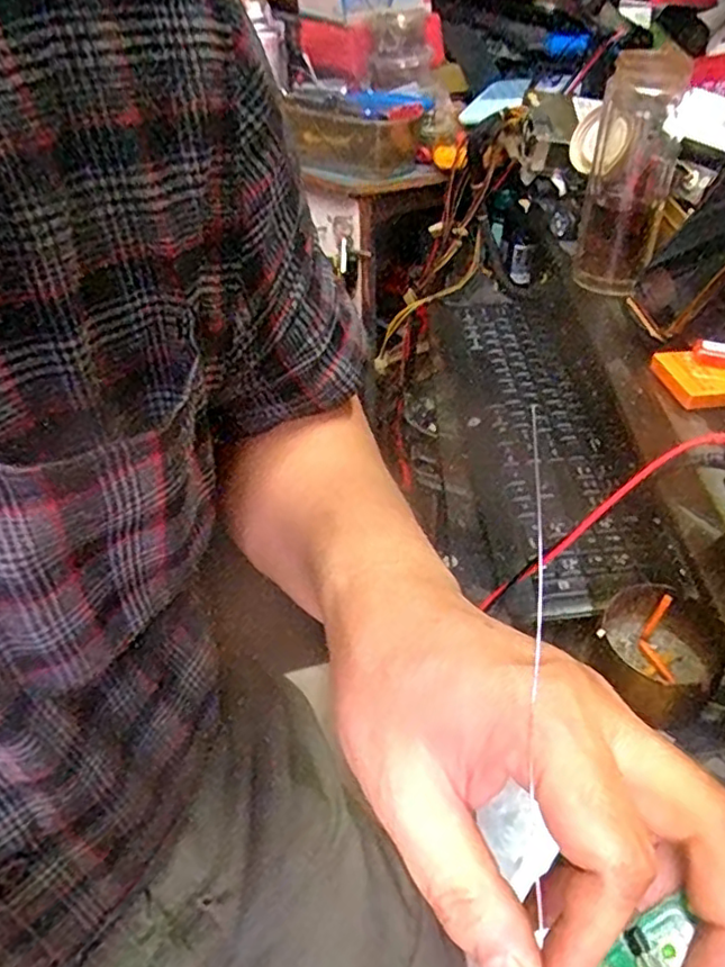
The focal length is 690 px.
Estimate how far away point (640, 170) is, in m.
0.531
